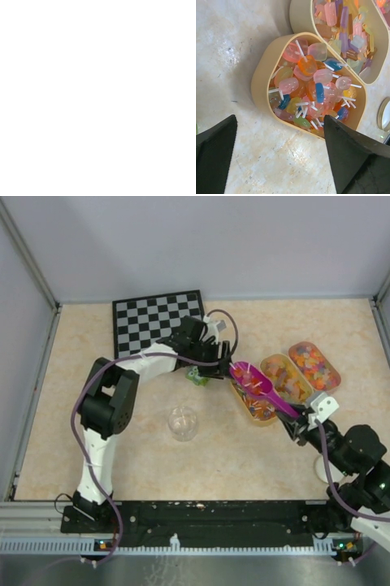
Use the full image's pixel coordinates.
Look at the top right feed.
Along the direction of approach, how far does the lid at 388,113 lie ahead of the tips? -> Roughly 16.6 centimeters.
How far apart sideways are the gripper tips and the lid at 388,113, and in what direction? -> Right 26.8 centimeters.
